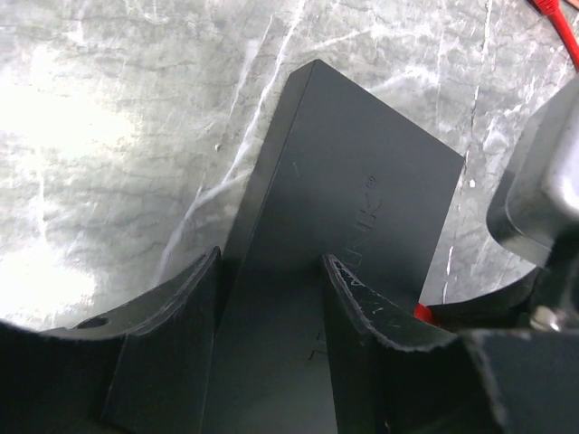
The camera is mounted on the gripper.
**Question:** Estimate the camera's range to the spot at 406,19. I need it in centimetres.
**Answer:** 19.2 centimetres

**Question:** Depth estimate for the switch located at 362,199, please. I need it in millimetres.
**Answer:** 159 millimetres

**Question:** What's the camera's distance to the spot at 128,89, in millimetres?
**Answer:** 138 millimetres

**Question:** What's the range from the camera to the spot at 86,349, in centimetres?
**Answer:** 4.8 centimetres

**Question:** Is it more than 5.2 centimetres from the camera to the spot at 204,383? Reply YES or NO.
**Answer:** YES

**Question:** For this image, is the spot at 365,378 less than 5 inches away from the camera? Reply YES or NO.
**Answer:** YES

